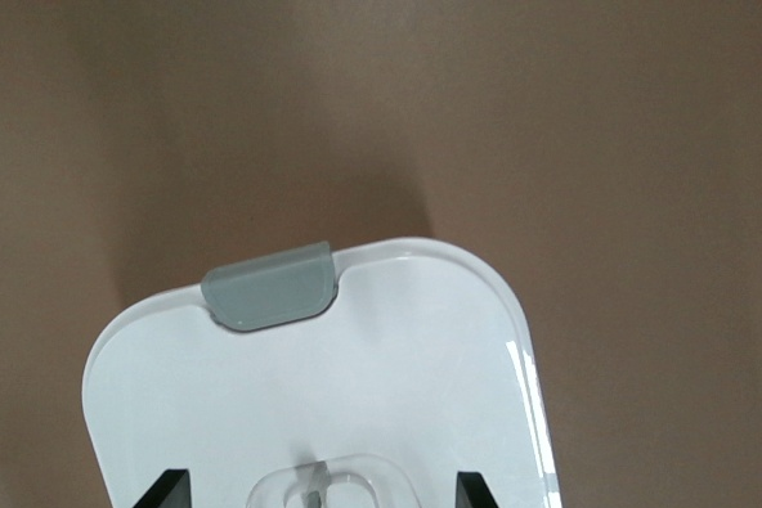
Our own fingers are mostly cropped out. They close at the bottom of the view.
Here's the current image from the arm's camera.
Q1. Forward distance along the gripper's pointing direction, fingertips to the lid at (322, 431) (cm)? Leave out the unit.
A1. 9

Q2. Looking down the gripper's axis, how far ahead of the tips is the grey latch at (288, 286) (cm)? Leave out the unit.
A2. 8

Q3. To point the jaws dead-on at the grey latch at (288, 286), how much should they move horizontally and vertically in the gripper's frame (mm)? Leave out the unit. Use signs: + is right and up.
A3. [-21, 69]

